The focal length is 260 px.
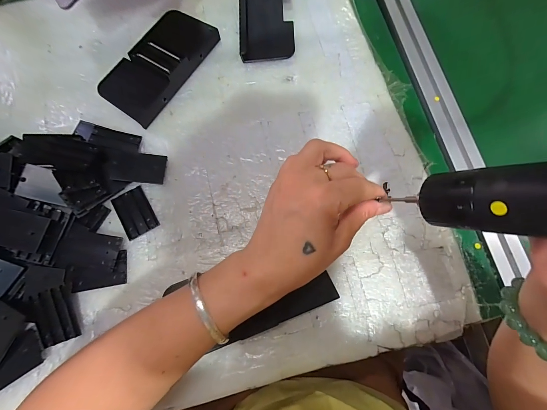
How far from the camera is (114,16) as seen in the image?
0.38m

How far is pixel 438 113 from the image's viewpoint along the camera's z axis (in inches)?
13.76

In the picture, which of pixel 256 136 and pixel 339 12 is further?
pixel 339 12

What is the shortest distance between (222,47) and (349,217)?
0.31 m

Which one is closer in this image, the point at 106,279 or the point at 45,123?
the point at 106,279

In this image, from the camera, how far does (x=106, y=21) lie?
0.38 metres

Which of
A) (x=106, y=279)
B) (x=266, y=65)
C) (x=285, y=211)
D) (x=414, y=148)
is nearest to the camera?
(x=285, y=211)

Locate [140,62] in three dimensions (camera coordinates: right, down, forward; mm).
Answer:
(-164, -177, 332)

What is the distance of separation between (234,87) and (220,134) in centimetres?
7.2

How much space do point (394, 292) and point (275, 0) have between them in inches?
16.47

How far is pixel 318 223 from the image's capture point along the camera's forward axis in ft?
0.56

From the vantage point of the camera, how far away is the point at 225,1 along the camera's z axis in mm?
392

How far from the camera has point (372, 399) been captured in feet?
1.07

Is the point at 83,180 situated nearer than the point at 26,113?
Yes

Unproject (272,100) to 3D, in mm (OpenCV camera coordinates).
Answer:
(-1, -137, 346)

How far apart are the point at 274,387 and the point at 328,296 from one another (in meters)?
0.19

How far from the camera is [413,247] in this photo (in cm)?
29.4

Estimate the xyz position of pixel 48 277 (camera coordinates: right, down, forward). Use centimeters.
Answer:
(-22.7, 7.3, 27.4)

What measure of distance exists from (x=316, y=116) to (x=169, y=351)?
0.958 ft

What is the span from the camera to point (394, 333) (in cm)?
27.1

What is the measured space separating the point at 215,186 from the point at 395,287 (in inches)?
9.03

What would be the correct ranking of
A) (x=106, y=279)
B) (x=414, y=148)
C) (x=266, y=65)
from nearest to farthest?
(x=106, y=279) < (x=414, y=148) < (x=266, y=65)

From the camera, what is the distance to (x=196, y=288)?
0.19 meters
